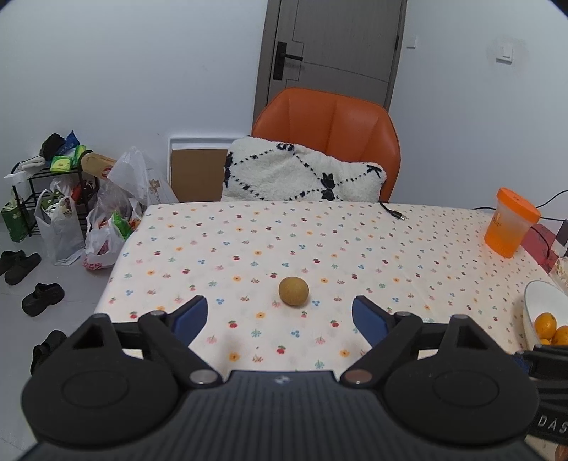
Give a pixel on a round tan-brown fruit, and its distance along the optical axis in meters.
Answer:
(294, 291), 0.229 meters

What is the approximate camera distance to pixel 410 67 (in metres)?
1.24

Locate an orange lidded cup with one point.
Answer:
(511, 222)

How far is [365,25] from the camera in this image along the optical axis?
117.0 centimetres

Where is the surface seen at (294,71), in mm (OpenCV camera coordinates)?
(74, -951, 1302)

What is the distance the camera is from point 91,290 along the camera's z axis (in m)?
1.05

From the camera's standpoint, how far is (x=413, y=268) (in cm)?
30.5

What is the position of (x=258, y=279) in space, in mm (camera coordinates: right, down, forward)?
(-23, 42, 261)

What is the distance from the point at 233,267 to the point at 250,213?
4.52 inches

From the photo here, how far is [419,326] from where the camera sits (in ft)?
0.28

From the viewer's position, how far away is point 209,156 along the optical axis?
1.40 metres

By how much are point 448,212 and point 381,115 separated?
448 mm

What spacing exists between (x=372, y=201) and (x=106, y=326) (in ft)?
2.47

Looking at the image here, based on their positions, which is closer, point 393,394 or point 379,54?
point 393,394

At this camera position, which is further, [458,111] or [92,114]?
[92,114]

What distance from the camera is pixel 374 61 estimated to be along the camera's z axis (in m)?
1.33

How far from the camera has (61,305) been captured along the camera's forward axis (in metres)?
0.92

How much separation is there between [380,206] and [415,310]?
0.779 feet

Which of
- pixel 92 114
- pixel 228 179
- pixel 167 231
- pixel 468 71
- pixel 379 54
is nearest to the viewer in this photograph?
pixel 167 231
